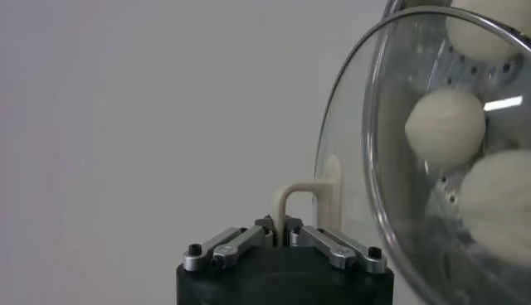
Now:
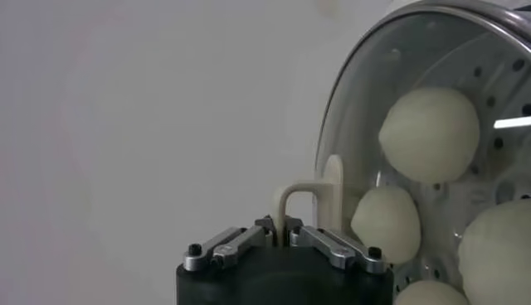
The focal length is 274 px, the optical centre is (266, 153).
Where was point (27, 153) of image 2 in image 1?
[65, 100]
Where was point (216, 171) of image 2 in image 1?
[247, 126]
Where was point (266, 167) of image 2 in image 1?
[298, 125]
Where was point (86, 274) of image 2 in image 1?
[113, 223]
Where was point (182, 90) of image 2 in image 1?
[218, 46]
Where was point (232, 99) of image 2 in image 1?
[266, 56]
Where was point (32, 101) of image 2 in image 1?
[74, 50]
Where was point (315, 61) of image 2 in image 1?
[350, 22]
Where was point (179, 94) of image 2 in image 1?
[215, 50]
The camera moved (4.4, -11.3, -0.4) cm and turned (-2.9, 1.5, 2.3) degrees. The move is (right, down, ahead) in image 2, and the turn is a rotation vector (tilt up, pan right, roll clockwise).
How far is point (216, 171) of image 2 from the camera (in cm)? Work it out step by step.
Same point in image 1: (247, 126)
Lens distortion: small
With the camera's turn undone = (247, 126) rotated by (2.9, -1.5, -2.3) degrees = (238, 113)
Parallax in y = 113 - 171 = -58 px
Pixels from centre = 113 - 153 = -40 px
Depth = (focal length * move down - pixels from centre * move ahead) / parallax = (274 * (-11.3) - (-40) * (-0.4)) / (-58) = (-3096.2 - 16) / (-58) = -3112.2 / (-58) = 53.7 cm
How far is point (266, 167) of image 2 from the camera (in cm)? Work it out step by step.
Same point in image 1: (298, 125)
Lens distortion: small
With the camera's turn undone = (298, 125) rotated by (2.9, -1.5, -2.3) degrees = (290, 110)
Parallax in y = 110 - 167 = -57 px
Pixels from centre = 110 - 153 = -43 px
Depth = (focal length * move down - pixels from centre * move ahead) / parallax = (274 * (-11.3) - (-43) * (-0.4)) / (-57) = (-3096.2 - 17.2) / (-57) = -3113.4 / (-57) = 54.6 cm
